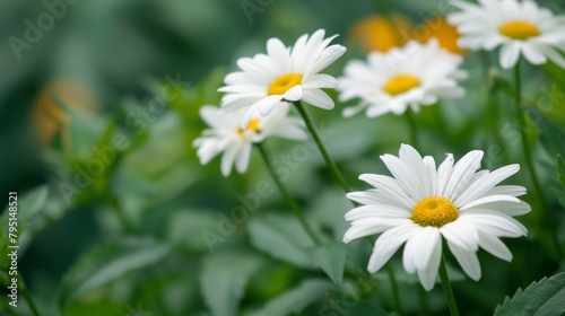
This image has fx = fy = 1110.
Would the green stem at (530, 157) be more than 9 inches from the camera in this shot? Yes
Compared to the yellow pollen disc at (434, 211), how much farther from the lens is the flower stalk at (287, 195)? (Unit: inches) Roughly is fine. The flower stalk at (287, 195) is farther by 3 inches.
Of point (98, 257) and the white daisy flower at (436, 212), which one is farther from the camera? Point (98, 257) sits farther back.
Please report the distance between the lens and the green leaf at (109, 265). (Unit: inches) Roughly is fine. Roughly 20 inches from the viewpoint.
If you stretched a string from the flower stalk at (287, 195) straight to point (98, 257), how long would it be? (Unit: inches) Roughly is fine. They're about 4 inches apart.
